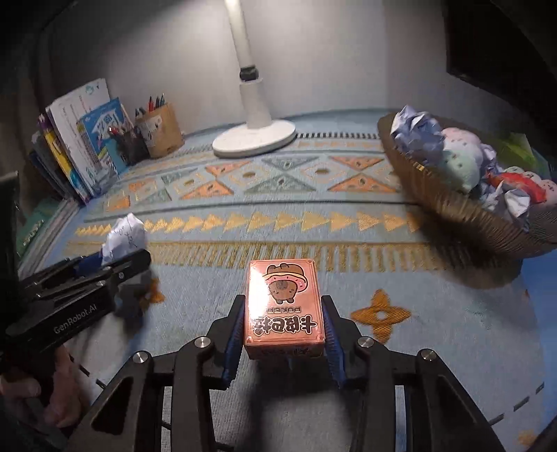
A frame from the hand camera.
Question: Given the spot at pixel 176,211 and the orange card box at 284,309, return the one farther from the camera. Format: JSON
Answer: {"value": "spot at pixel 176,211"}

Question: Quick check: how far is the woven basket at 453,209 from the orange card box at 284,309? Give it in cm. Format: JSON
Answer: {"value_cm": 14.1}

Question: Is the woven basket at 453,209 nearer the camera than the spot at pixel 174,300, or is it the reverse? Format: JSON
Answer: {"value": "woven basket at 453,209"}

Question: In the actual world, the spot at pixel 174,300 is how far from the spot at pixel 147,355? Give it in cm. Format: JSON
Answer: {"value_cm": 11.4}

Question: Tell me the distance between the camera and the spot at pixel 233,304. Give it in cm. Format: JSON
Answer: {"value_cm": 10.7}

